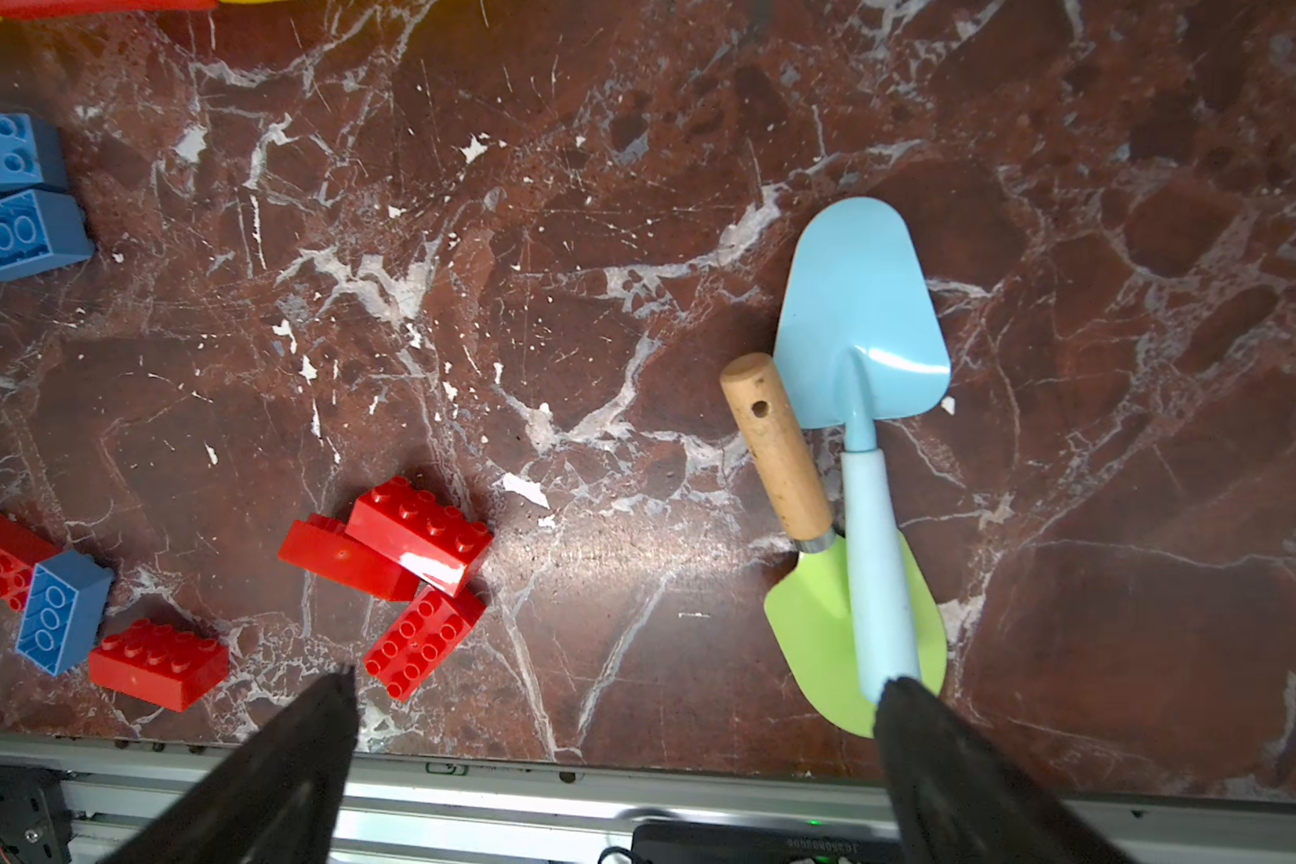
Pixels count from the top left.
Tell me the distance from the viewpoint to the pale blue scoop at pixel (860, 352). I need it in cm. about 23.0 centimetres
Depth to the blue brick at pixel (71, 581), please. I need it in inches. about 12.4 inches
